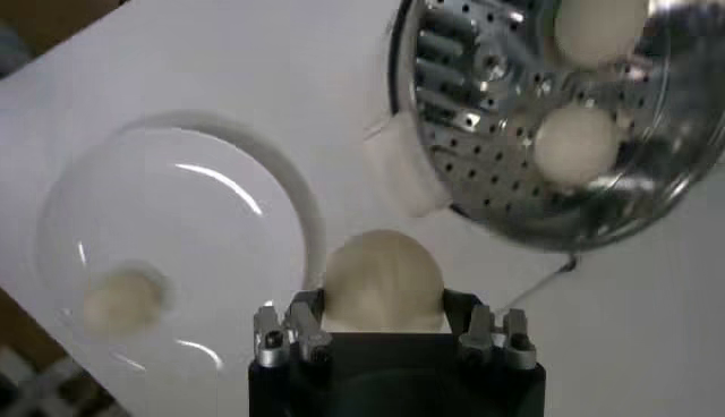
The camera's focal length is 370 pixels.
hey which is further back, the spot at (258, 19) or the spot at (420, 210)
spot at (258, 19)
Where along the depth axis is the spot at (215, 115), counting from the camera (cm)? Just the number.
45.1
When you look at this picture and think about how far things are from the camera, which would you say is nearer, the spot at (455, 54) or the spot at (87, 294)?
spot at (455, 54)
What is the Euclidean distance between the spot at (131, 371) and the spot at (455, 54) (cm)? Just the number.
56.5
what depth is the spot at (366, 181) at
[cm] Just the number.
49.5
